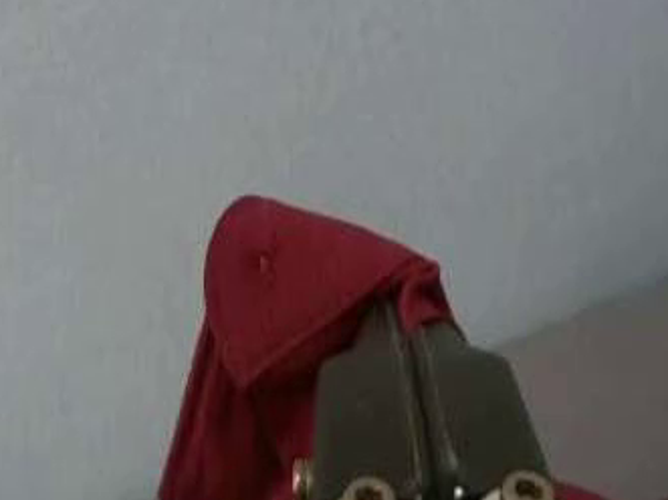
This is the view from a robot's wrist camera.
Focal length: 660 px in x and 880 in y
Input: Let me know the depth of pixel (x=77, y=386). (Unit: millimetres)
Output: 474 millimetres
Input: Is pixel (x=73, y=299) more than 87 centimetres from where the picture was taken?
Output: No
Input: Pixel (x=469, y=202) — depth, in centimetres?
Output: 49.5 centimetres
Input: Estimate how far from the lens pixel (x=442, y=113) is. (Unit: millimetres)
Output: 468 millimetres
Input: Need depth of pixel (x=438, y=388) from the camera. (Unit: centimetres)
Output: 11.3 centimetres
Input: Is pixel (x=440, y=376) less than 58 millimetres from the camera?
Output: No
